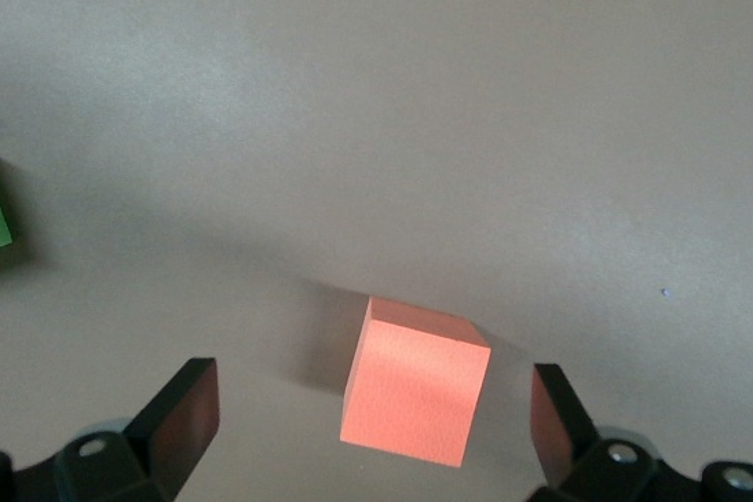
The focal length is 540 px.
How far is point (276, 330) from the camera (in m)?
0.310
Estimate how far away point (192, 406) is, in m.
0.132
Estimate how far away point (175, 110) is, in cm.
30.8
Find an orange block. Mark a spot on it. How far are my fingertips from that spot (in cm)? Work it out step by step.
Where the fingertips would meet: pixel (375, 390), depth ≈ 16.4 cm
Orange block: pixel (415, 380), depth ≈ 25.3 cm
Forward = object depth - fingertip depth = 25.3 - 16.4 = 8.9 cm
Right of the fingertips ≈ 1.3 cm
Down from the fingertips ≈ 2.9 cm
Distance = √(forward² + right² + down²) = √(8.9² + 1.3² + 2.9²) = 9.5 cm
